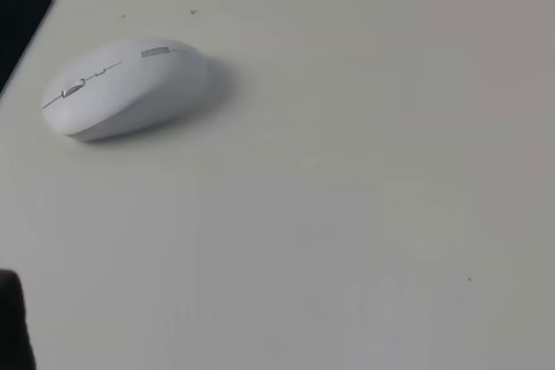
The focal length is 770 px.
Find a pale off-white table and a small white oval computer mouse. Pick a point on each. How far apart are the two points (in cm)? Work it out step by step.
Pale off-white table: pixel (429, 169), depth ~ 45.1 cm
Small white oval computer mouse: pixel (125, 89), depth ~ 46.6 cm
Offset in the image plane ~ 18.5 cm
Depth offset = 46.6 - 45.1 = 1.5 cm
Distance = sqrt(offset in the image plane**2 + depth offset**2) = sqrt(18.5**2 + 1.5**2) = 18.6 cm
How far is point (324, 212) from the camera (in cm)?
43.3
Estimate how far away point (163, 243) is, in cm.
42.3
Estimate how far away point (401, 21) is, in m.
0.544
